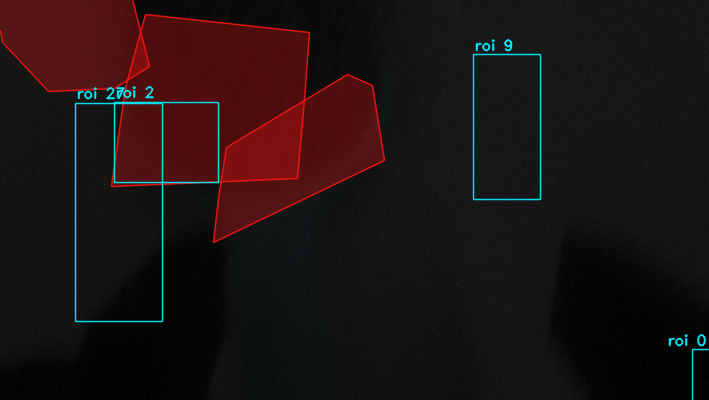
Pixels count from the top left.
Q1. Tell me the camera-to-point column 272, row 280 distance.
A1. 13.3 cm

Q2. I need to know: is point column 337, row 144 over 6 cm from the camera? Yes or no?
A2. yes

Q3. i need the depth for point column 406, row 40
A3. 16.2 cm

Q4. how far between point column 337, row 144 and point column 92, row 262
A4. 7.3 cm

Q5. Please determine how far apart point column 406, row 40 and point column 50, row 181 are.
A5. 10.9 cm

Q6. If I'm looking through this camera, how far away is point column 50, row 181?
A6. 14.6 cm

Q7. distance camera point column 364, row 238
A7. 14.4 cm

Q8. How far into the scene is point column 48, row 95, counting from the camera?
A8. 15.3 cm

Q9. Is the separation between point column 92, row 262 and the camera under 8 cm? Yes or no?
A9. no

